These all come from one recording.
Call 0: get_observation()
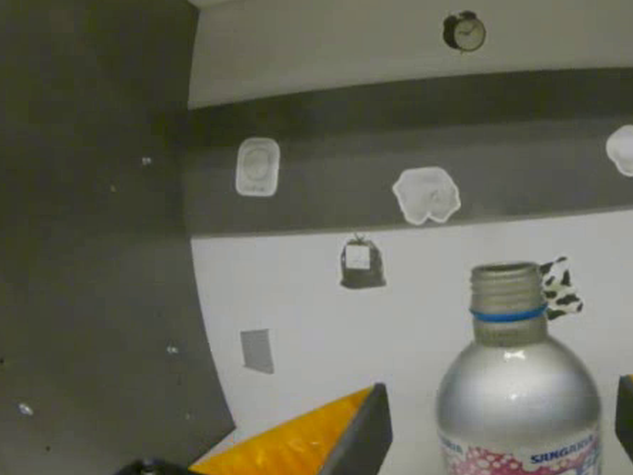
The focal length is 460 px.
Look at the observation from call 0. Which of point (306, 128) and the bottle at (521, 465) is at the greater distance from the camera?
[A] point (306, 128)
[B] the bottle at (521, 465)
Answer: A
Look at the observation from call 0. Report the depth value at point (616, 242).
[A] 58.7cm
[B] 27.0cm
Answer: B
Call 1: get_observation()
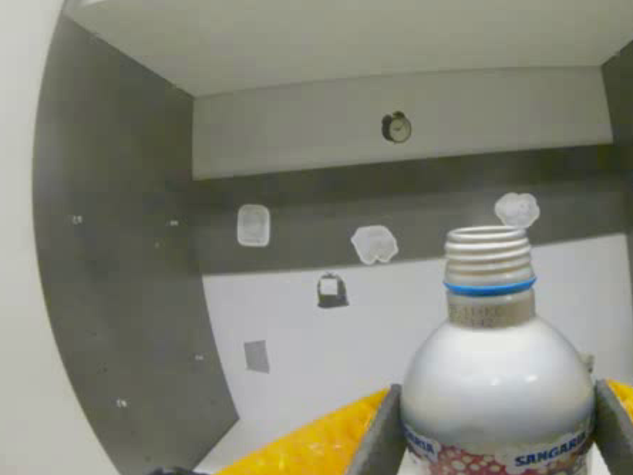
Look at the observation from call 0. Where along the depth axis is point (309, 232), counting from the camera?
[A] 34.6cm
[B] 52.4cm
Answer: A
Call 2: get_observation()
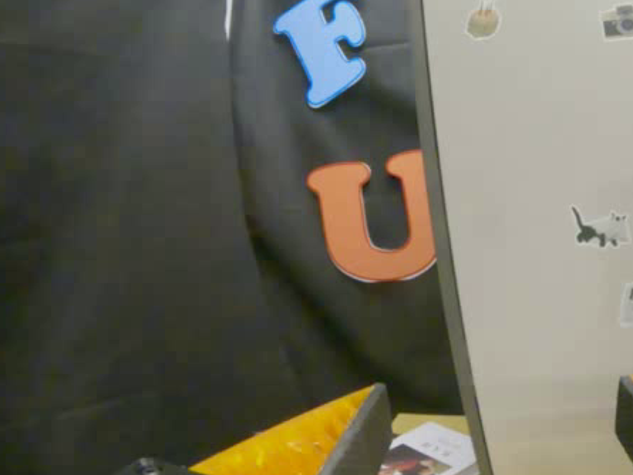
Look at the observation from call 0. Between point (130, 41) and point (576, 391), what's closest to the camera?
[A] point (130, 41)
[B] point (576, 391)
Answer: B
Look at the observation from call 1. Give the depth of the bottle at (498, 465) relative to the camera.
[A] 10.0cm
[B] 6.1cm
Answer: A
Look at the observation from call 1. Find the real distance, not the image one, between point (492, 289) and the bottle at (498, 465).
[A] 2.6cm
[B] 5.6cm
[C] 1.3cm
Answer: B
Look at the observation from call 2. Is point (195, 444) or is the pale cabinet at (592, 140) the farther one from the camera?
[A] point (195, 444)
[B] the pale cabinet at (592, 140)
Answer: A
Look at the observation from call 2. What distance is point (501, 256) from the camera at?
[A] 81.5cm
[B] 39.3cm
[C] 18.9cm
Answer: B
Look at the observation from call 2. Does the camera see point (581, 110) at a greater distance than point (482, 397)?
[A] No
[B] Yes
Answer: A
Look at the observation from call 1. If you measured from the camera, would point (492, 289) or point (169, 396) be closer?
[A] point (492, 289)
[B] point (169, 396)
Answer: A
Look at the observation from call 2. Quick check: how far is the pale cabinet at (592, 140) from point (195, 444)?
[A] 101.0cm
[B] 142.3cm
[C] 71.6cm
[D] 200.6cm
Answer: A
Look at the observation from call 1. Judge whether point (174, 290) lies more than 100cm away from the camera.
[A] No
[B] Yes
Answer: A
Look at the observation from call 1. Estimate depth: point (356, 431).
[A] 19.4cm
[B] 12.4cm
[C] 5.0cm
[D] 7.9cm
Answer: B
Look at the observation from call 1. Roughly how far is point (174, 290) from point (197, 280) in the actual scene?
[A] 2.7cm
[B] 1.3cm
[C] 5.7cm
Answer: C
